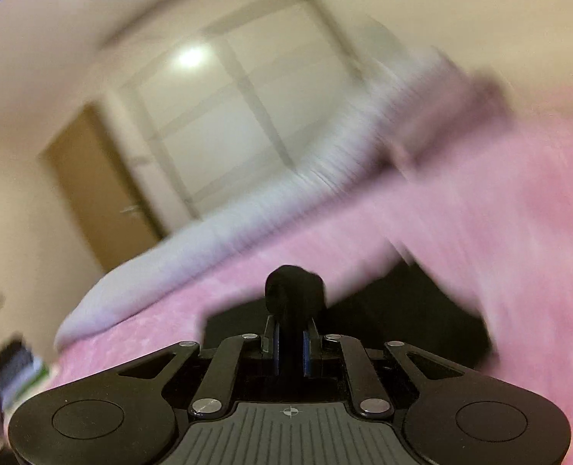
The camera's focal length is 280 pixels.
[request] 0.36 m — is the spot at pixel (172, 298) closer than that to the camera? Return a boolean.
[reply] False
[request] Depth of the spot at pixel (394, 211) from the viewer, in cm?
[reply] 53.7 cm
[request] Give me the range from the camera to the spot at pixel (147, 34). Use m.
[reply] 1.888 m
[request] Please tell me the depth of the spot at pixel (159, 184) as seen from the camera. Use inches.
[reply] 90.1 in
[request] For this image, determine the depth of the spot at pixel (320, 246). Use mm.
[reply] 573 mm
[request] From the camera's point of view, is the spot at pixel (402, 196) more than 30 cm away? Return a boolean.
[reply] True
